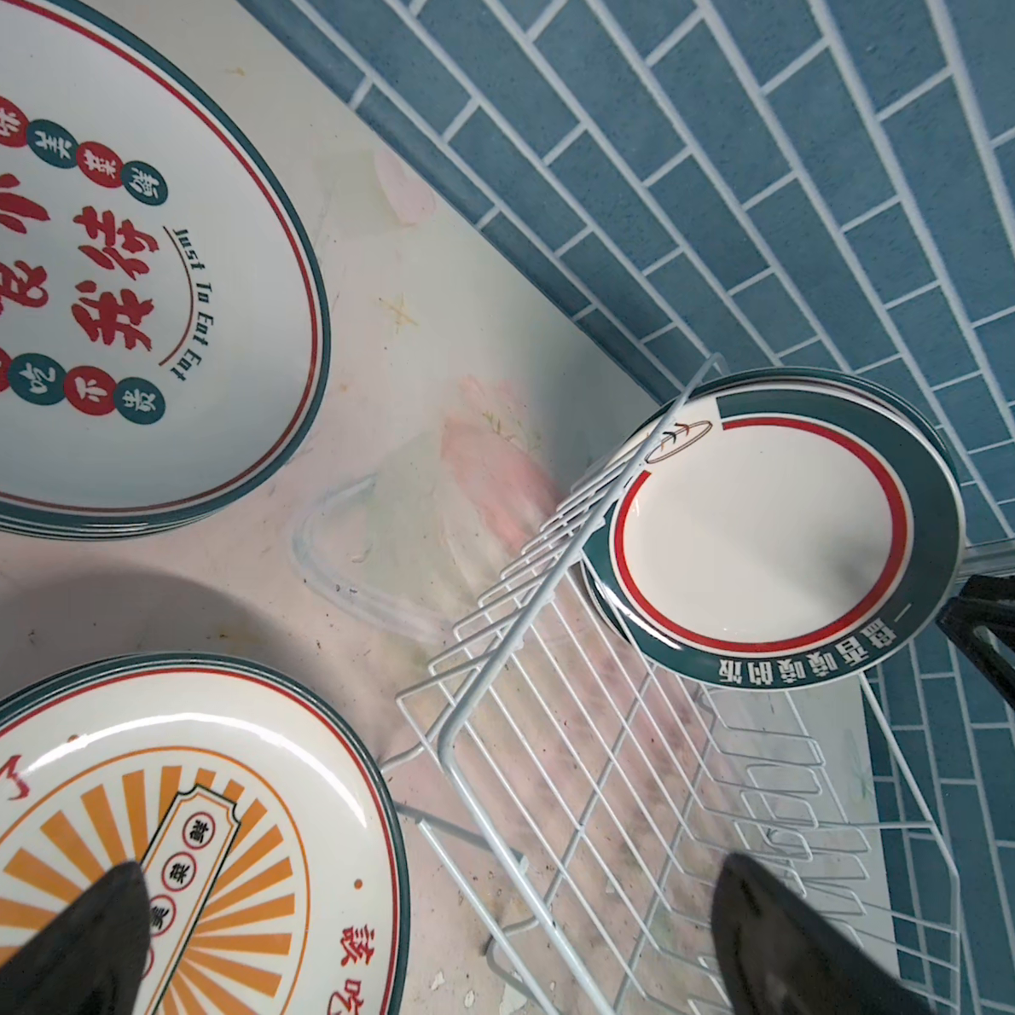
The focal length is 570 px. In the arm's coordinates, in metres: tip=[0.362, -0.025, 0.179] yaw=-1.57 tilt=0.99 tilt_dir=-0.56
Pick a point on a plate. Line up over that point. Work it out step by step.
Plate: pixel (185, 764)
Spot straight below the gripper: (162, 820)
Offset right in the picture ≈ 0.005 m
Offset up in the picture ≈ 0.017 m
Picture right, in the arm's axes = (cos(yaw), sin(yaw)) = (cos(-1.57), sin(-1.57)) = (0.001, -1.000)
Picture up, in the arm's axes = (-sin(yaw), cos(yaw)) = (1.000, 0.001)
Move = offset right × picture right + offset up × picture up = 0.005 × (0.001, -1.000) + 0.017 × (1.000, 0.001) = (0.017, -0.005) m
Goal = tip + move = (0.362, -0.025) + (0.017, -0.005) = (0.379, -0.030) m
Distance to move = √(0.017² + (-0.005)²) = 0.018 m
Lined up to begin with (within 0.02 m)? 0.018 < 0.02, so yes
